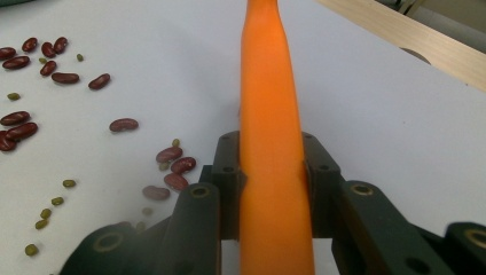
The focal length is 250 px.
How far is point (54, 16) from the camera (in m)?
0.212
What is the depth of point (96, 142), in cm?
15.6
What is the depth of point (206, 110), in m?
0.176
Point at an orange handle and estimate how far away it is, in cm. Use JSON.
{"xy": [275, 232], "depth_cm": 6.9}
